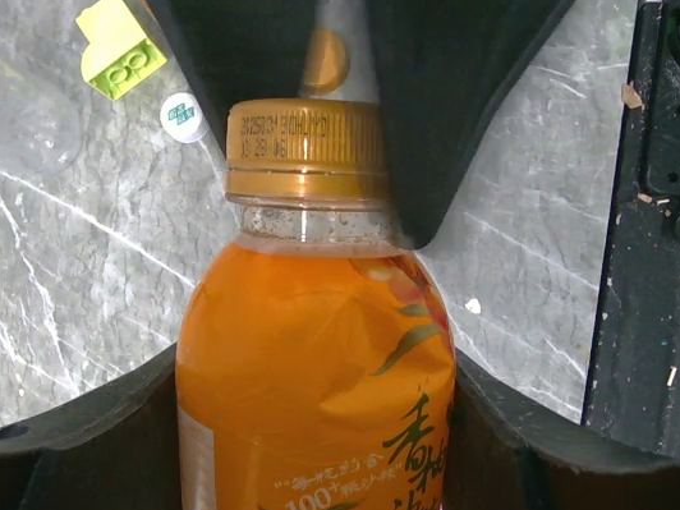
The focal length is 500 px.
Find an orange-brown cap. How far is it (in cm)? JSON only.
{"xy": [304, 150], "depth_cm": 9.1}
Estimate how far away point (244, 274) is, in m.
0.10
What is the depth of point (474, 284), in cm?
30.8
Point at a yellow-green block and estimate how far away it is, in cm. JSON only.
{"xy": [122, 49], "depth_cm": 30.5}
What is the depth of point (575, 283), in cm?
30.1
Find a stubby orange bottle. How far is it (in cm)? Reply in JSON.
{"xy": [315, 399], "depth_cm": 8.6}
